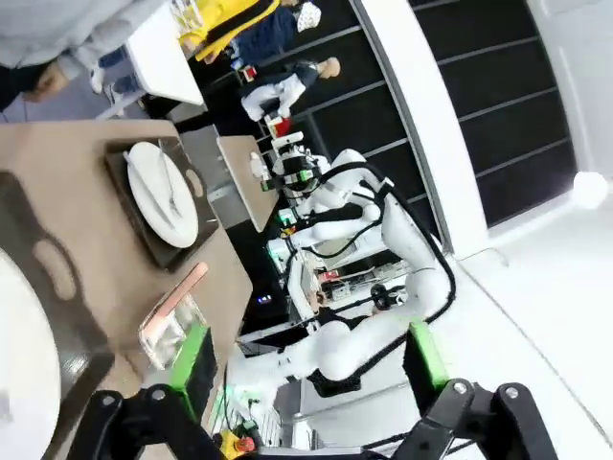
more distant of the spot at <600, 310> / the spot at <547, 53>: the spot at <547, 53>
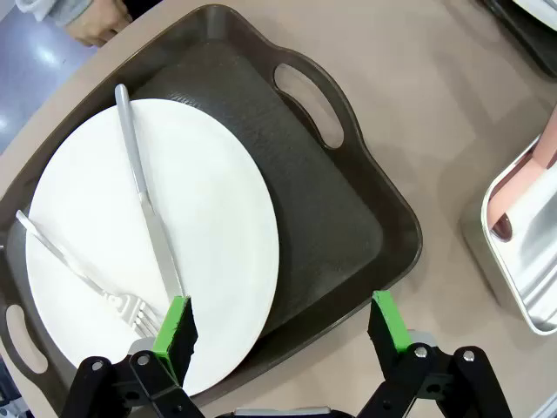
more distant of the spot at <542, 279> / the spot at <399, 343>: the spot at <542, 279>
